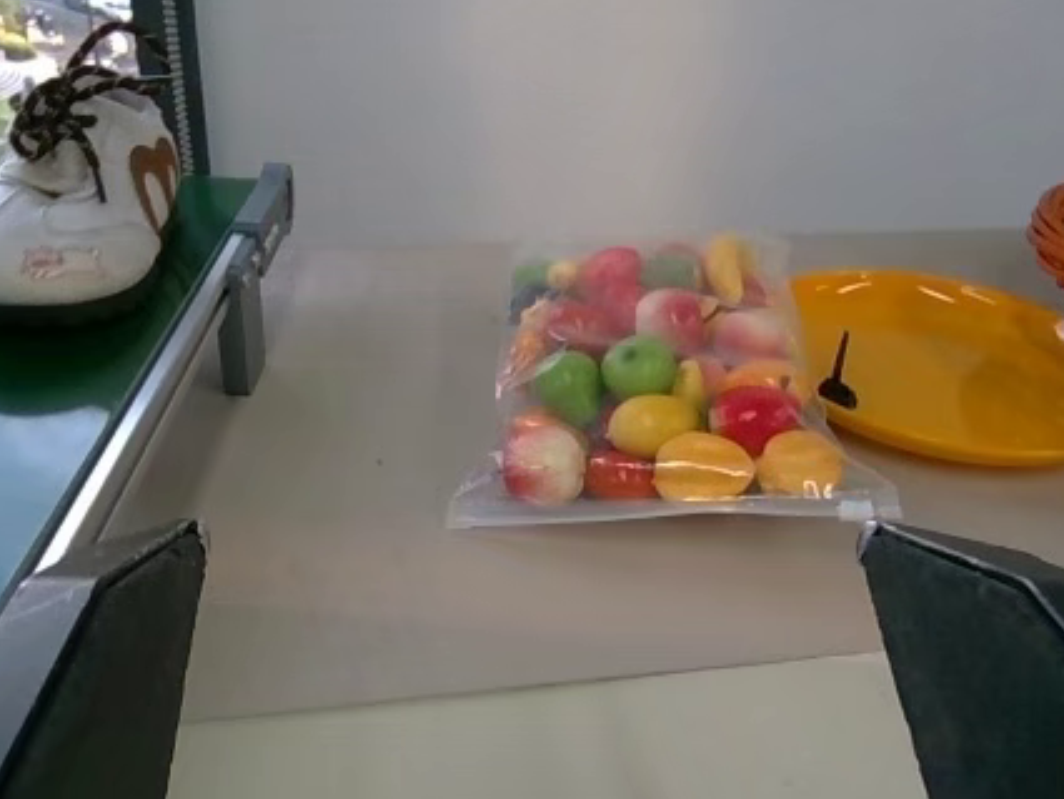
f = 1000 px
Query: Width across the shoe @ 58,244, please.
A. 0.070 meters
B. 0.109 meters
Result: A
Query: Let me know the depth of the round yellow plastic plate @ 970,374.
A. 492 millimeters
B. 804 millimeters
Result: A
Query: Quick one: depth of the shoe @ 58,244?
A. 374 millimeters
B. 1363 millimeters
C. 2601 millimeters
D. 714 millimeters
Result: A
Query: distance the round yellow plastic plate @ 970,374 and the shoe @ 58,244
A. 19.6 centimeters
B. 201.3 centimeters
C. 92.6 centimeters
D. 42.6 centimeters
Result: D
